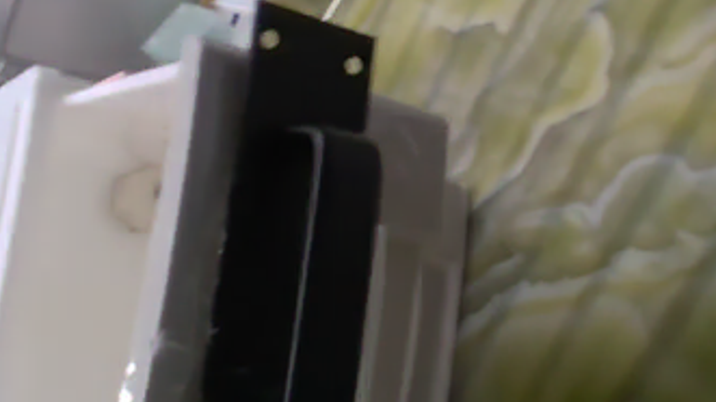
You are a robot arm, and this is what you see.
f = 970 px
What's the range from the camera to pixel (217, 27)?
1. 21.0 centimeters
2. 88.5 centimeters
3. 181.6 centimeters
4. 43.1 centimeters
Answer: 3
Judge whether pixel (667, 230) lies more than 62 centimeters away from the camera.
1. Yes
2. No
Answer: 2
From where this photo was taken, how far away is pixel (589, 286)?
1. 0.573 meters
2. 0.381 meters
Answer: 2
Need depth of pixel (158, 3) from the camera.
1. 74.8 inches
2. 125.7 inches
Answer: 1
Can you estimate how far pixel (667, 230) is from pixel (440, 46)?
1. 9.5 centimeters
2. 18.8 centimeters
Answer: 2
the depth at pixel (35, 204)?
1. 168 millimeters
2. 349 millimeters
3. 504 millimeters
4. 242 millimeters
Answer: 2
